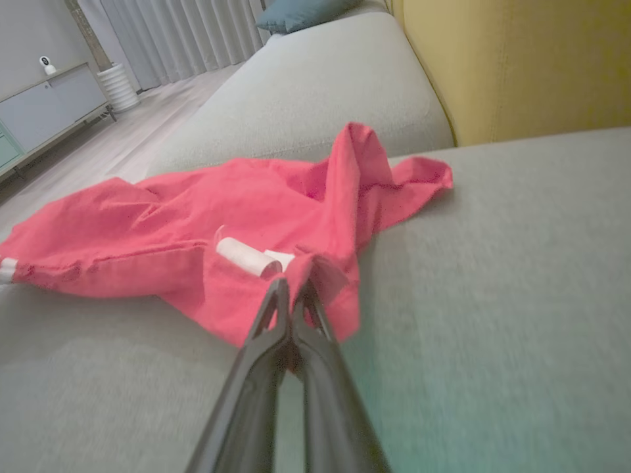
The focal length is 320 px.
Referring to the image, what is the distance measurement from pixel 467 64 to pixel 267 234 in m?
0.40

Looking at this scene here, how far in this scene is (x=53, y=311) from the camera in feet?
0.82

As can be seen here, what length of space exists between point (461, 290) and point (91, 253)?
0.25 metres

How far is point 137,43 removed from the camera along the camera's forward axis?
344.5cm

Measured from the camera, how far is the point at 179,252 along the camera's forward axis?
19.8cm

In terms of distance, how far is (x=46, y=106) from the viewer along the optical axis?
2168mm

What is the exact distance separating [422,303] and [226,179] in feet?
0.59

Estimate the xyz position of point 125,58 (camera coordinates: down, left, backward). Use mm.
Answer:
(-1983, 2100, -3529)

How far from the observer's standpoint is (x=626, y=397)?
13.0 cm

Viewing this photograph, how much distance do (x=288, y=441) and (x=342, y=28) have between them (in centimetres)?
128.4

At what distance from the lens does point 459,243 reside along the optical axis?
0.21 meters

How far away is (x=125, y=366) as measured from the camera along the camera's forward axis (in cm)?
18.8

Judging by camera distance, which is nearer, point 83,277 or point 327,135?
point 83,277

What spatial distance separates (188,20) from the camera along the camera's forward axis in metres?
3.28

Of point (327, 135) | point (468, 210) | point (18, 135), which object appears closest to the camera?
point (468, 210)

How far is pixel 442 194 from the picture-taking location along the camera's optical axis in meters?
0.26

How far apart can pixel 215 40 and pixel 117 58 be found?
1.09 metres

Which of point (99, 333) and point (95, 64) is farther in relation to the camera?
point (95, 64)

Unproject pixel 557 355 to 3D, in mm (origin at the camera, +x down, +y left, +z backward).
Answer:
(54, -109, -148)

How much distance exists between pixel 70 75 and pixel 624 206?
324.8cm

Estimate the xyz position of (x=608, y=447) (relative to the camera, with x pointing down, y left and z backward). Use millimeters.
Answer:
(79, -110, -118)

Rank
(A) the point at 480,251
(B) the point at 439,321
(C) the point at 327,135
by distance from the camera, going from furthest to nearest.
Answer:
(C) the point at 327,135 > (A) the point at 480,251 > (B) the point at 439,321

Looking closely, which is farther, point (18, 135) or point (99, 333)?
point (18, 135)
